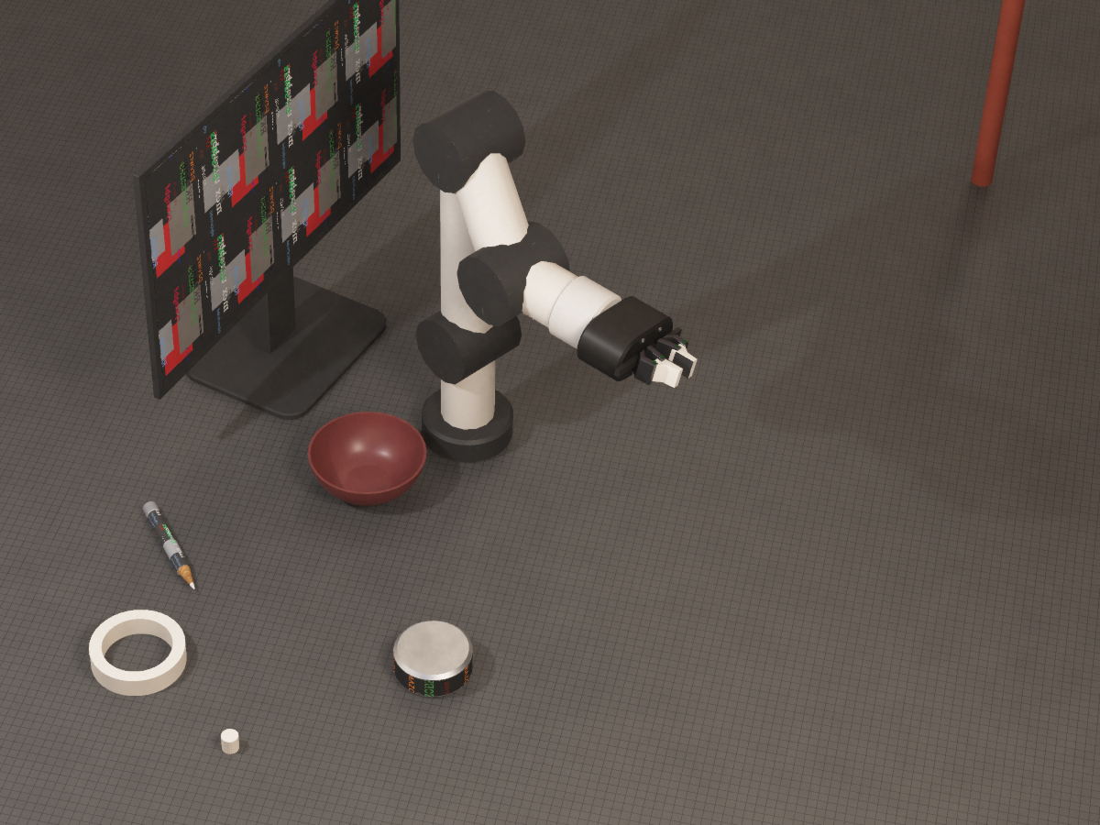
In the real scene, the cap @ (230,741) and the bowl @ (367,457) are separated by 0.46 m, point to point.
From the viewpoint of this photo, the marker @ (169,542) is 2.98 m away.
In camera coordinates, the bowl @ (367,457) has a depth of 3.10 m.
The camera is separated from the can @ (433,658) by 2.84 m.
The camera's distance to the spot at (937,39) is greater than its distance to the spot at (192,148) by 0.91 m.
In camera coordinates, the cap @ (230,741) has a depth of 2.77 m.
